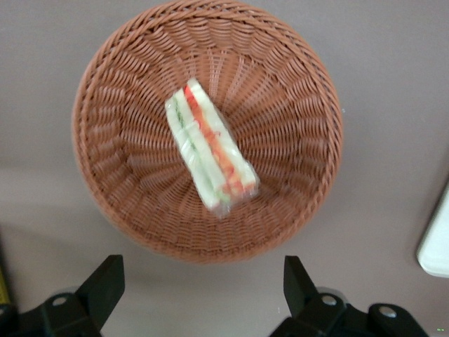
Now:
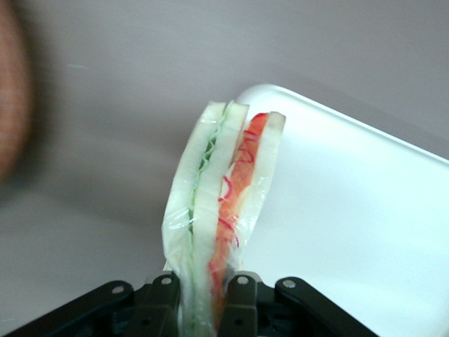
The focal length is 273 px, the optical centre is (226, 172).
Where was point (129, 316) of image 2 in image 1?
on the gripper
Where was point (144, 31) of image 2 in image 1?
[399, 68]
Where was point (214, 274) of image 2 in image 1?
moved
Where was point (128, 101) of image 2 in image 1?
[383, 125]
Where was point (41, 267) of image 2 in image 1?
[308, 265]
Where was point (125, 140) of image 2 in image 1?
[380, 155]
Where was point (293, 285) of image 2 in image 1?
on the gripper
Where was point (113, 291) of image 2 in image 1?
on the gripper
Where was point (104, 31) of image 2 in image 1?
[367, 76]
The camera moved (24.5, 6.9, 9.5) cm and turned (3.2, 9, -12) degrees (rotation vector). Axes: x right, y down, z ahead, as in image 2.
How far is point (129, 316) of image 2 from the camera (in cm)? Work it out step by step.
Match in image 1: it moves with the camera, so can't triangulate
Depth by eye ≈ 10.5 cm
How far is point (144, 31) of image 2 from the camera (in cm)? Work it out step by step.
Match in image 1: (399, 68)
Lens distortion: small
Without the rotation = (399, 68) rotated by (-3.2, -9, 12) degrees = (356, 123)
Disparity in x = 356 - 144 = 212 px
Pixels from centre = 356 - 226 = 130 px
Depth = (focal length * move right - pixels from centre * move ahead) / disparity = (273 * 24.5 - 130 * 9.5) / 212 = (6688.5 - 1235) / 212 = 5453.5 / 212 = 25.7 cm
